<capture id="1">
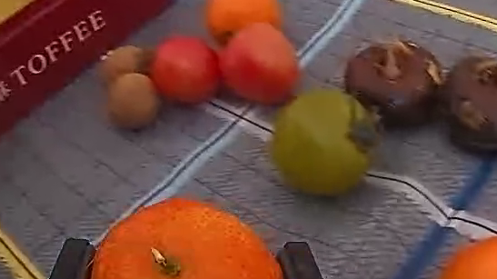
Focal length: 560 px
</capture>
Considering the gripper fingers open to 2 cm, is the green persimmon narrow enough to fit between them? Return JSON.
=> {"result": false}
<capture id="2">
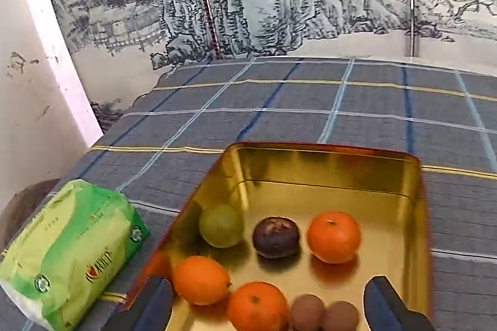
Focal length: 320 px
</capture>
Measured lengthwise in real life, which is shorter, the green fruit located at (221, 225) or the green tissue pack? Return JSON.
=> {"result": "green fruit"}
